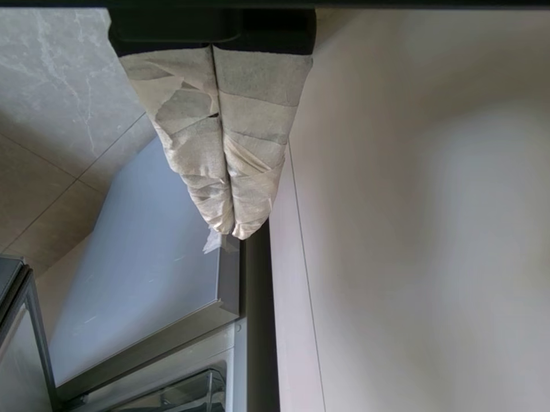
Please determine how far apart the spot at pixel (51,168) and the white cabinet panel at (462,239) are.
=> 1.356 m.
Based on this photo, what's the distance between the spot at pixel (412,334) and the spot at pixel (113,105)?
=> 1.092 m.
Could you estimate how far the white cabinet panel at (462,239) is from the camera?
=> 0.429 m.
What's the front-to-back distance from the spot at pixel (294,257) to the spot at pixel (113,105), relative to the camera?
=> 0.561 m.
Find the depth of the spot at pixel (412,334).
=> 0.408 m.
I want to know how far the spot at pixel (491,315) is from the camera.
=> 0.367 m.
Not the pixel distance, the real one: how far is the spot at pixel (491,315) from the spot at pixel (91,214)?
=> 1.453 m.
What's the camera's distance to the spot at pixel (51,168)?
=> 1.325 m.
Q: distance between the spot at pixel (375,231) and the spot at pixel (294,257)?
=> 0.143 m.
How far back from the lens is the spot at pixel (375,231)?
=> 0.519 m.
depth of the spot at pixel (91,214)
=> 1.481 m.
